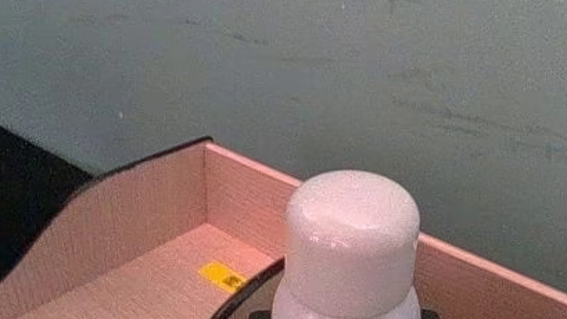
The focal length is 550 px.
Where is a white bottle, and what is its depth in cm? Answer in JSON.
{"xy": [344, 304], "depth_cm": 13.2}
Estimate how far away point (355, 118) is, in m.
0.349
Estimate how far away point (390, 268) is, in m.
0.130
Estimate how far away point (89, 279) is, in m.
0.283
